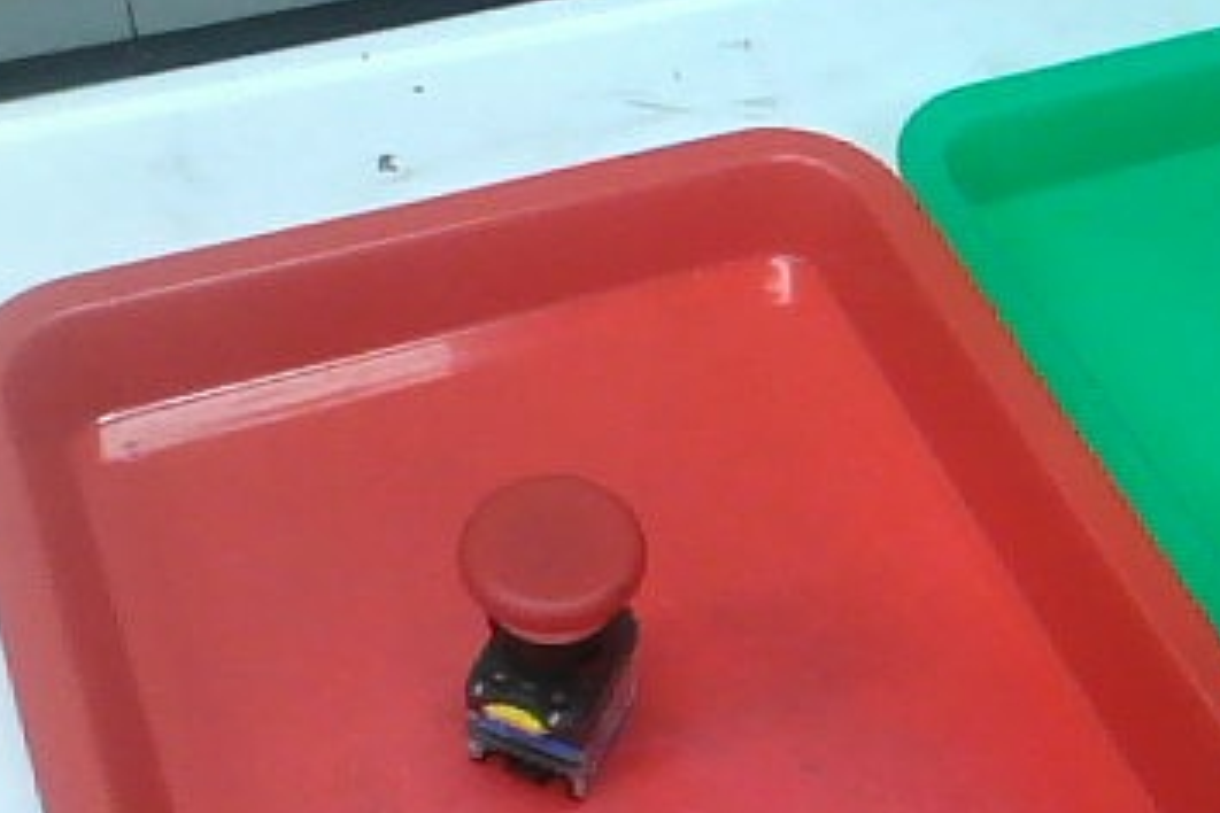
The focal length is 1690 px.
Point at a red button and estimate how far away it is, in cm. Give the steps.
Pixel: (553, 556)
Edges: (460, 559), (642, 559)
Size in the image = 642 - 460 = 182 px
Actual size ~ 3.7 cm
Depth = focal length * actual size / size in the image = 1690 * 3.7 / 182 = 34.4 cm
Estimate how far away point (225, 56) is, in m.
0.538
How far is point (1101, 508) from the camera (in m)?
0.421
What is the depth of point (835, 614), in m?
0.430
